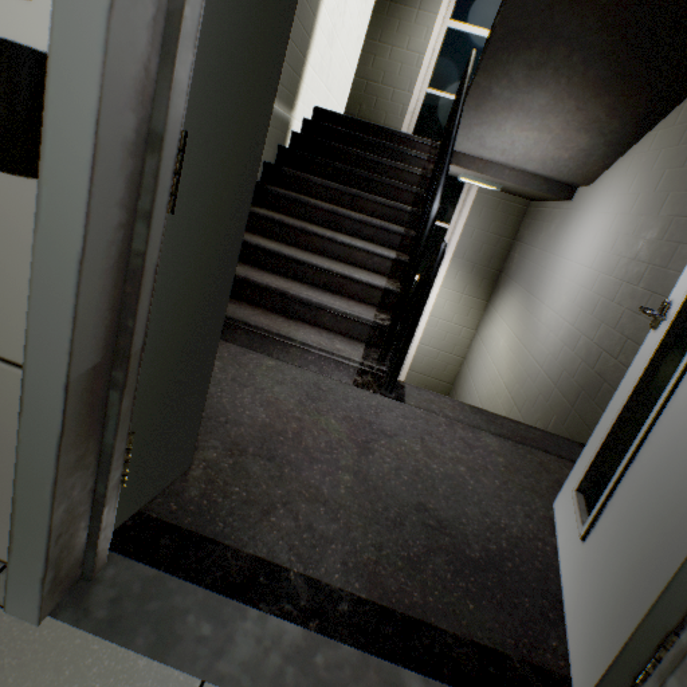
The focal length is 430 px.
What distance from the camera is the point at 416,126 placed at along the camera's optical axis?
20.5ft

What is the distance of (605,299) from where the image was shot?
338 cm

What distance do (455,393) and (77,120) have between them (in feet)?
22.2

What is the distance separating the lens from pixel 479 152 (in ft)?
14.3

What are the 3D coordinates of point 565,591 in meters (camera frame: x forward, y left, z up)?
(1.55, -0.76, -0.85)

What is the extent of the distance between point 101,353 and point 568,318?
3.96m

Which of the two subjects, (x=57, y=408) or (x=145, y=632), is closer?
(x=57, y=408)

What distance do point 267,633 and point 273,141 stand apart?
363 centimetres

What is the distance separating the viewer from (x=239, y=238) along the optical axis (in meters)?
1.24

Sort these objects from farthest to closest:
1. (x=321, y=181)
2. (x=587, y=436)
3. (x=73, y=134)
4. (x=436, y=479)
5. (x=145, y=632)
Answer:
(x=321, y=181)
(x=587, y=436)
(x=436, y=479)
(x=145, y=632)
(x=73, y=134)

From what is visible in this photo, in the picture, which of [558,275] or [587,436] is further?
[558,275]

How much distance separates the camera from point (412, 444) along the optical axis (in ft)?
7.16

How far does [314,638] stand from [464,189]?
6.39 metres

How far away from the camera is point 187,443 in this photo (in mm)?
1456

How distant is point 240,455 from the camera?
1.71 metres

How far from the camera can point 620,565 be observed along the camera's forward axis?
127 cm

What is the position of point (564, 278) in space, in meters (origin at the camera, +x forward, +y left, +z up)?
(4.25, -2.17, 0.65)

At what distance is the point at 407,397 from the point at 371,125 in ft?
10.7

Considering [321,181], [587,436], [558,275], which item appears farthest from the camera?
[558,275]

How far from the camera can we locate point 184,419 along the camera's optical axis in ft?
4.49

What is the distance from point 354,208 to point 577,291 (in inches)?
84.0

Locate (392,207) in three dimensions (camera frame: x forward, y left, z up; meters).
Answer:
(3.64, -0.42, 1.18)

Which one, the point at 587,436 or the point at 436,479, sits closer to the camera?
the point at 436,479
